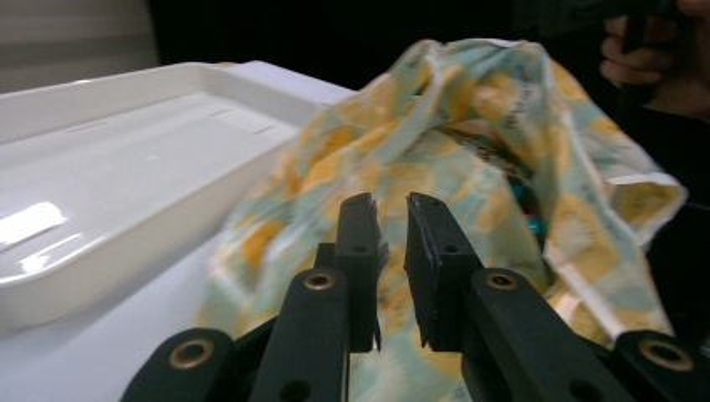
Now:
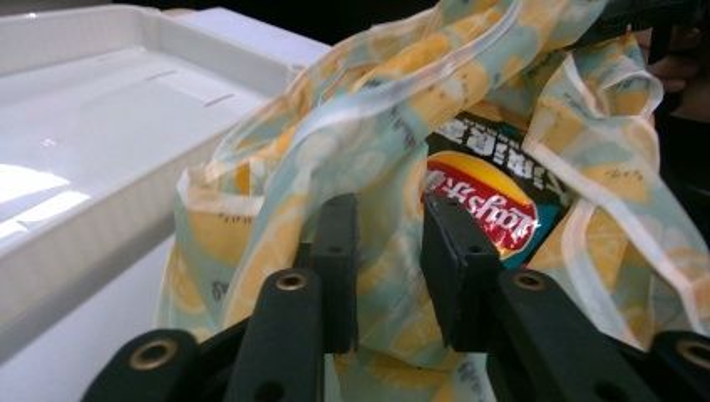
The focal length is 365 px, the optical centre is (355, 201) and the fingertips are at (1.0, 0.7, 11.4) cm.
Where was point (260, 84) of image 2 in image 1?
[294, 118]
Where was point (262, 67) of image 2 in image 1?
[296, 105]
